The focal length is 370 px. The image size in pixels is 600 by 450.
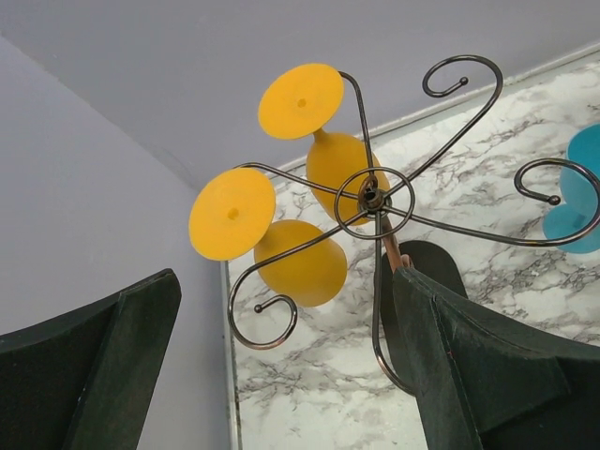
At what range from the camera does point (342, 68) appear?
58.1 cm

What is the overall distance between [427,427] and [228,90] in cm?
56.7

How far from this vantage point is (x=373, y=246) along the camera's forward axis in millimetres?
593

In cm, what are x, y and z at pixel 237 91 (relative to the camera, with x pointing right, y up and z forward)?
(-10.5, 22.1, 58.4)

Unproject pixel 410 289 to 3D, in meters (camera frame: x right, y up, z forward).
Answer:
(0.038, -0.021, 0.130)

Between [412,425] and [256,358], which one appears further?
[256,358]

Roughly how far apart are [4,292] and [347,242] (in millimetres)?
448

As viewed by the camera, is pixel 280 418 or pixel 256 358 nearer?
pixel 280 418

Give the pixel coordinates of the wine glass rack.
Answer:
[374,199]

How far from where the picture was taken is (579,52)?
1.979ft

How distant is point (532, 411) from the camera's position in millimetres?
62

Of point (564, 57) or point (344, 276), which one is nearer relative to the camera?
point (344, 276)

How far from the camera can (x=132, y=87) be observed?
1.779 ft

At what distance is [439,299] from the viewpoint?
0.345 feet

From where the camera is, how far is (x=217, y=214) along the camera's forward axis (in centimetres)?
28.0

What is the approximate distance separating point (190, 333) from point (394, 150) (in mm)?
464

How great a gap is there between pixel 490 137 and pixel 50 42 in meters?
0.65

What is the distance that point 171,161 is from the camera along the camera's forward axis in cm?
68.3
